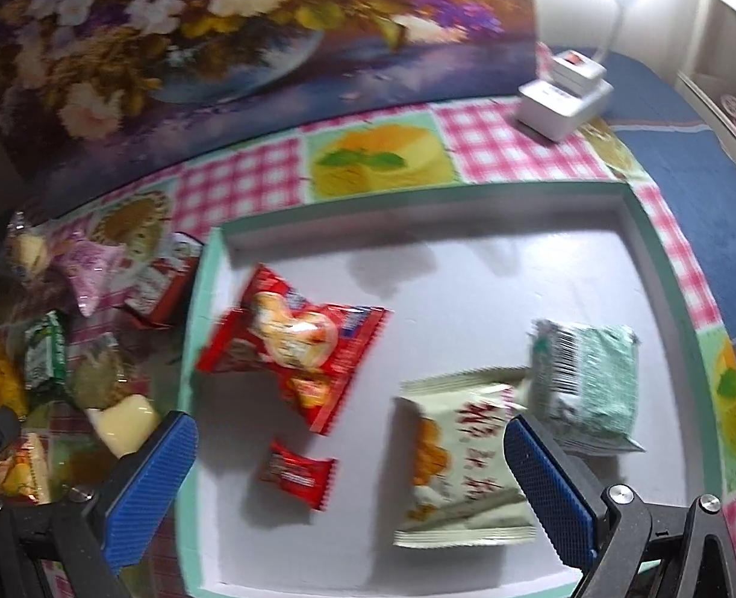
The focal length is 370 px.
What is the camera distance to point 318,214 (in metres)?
0.232

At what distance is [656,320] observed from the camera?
187mm

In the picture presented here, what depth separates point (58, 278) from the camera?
0.250 meters

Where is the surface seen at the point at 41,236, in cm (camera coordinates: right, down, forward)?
(-35.9, -7.2, 28.6)

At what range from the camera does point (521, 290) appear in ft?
0.692

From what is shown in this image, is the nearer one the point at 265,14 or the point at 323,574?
the point at 323,574

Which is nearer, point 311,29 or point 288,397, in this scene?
point 288,397

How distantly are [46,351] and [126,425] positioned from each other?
13.3 cm

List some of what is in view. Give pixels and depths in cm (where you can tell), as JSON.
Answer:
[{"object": "green-and-white packet", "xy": [588, 382], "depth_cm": 15.4}, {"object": "pink packet", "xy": [91, 267], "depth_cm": 24.1}, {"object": "checked tablecloth", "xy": [492, 153], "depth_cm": 26.9}, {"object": "small clear-wrapped cake", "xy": [28, 249]}, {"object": "pale jelly cup", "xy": [124, 421], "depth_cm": 17.9}, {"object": "large red packet", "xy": [293, 345], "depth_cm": 17.0}]

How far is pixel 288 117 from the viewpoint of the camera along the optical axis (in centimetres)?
30.8

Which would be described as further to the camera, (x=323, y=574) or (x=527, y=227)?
(x=527, y=227)

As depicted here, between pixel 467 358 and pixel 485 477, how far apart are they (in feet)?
0.225

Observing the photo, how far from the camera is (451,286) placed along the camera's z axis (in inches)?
8.61

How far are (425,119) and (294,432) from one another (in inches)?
10.62

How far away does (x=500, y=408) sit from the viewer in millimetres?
162

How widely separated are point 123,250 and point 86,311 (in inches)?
2.43

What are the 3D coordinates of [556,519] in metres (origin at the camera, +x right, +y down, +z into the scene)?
(0.047, 0.054, 0.071)

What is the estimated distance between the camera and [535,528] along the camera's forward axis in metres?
0.150
